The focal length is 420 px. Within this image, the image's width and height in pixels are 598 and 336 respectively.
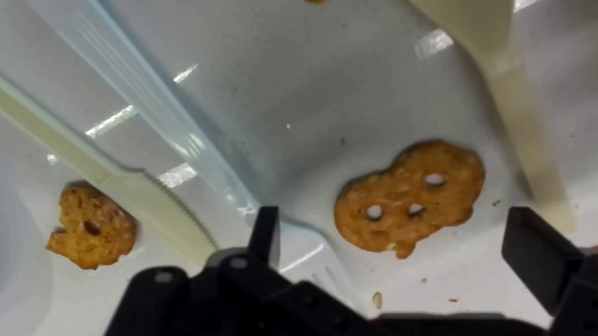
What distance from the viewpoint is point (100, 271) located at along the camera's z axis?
18.9 centimetres

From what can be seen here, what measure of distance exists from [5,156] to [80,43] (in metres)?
0.059

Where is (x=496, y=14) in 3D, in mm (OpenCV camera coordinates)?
(62, -48, 131)

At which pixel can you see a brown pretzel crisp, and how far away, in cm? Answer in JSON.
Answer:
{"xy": [409, 194], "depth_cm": 16.3}

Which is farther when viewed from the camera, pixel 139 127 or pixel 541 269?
pixel 139 127

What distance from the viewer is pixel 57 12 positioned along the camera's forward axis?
0.135m

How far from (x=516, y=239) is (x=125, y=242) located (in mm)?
152

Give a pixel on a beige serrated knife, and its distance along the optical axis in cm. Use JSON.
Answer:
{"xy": [76, 141], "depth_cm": 15.7}

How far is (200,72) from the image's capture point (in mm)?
145

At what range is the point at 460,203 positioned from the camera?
0.536 feet

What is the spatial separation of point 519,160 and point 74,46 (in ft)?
0.529

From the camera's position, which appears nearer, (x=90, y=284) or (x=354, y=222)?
(x=354, y=222)

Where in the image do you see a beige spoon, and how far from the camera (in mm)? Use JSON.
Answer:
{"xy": [523, 106], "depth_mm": 146}

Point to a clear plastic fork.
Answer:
(172,124)

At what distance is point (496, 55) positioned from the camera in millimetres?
137

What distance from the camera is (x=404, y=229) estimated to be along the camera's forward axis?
17.0 cm

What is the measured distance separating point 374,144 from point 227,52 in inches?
2.41

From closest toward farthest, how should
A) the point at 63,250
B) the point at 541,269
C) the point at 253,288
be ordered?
the point at 253,288, the point at 541,269, the point at 63,250

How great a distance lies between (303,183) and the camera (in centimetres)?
16.4

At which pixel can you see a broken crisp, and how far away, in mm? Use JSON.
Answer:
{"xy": [93, 226], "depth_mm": 175}

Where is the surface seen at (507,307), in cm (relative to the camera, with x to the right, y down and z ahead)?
(9.8, 6.6, 19.2)

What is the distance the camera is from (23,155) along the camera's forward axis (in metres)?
0.162
